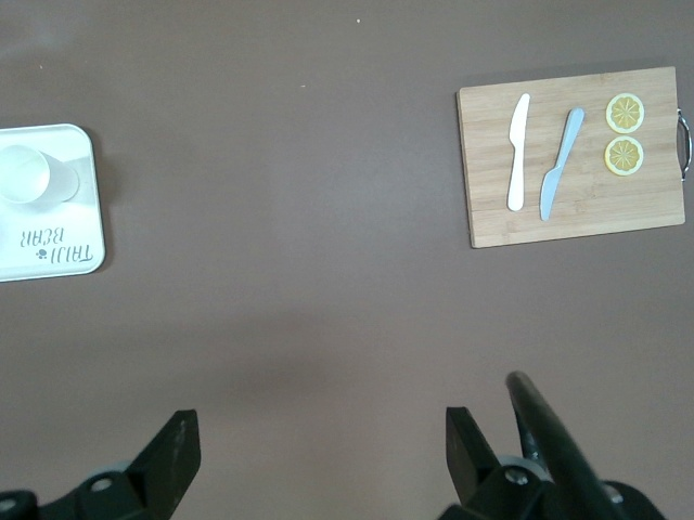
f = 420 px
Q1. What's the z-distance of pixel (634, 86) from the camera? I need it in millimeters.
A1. 622 millimeters

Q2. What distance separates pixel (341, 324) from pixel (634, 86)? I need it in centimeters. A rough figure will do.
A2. 57 centimeters

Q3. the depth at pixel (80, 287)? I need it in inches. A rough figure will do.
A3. 25 inches

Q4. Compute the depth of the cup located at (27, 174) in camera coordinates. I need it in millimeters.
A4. 570 millimeters

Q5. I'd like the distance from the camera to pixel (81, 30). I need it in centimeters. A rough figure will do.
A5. 61 centimeters

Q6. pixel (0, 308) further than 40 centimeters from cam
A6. Yes

